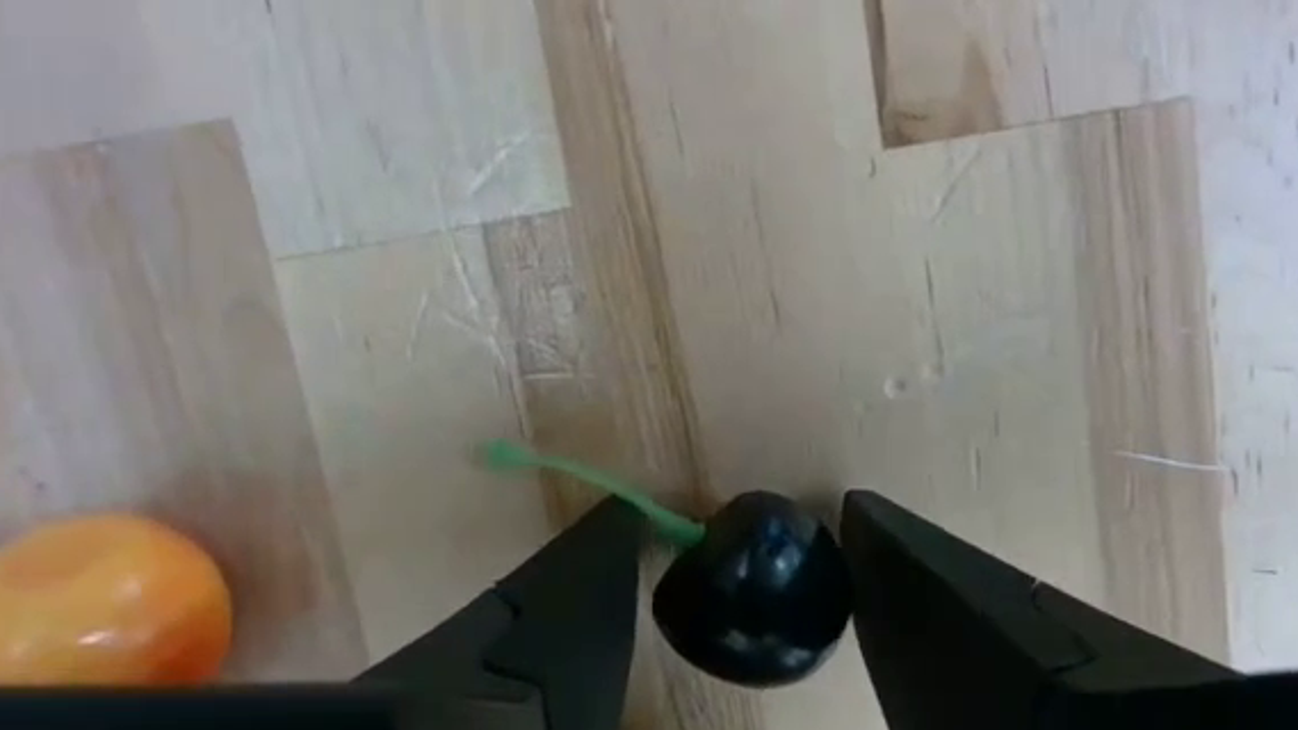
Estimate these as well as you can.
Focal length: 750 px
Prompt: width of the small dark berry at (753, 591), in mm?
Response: Approximately 22 millimeters.

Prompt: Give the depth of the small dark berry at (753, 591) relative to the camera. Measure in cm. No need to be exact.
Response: It's about 9 centimeters away.

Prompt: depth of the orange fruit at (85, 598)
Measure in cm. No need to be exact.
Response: The orange fruit at (85, 598) sits about 9 centimeters away.

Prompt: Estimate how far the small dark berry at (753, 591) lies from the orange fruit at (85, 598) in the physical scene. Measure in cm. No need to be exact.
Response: approx 8 centimeters

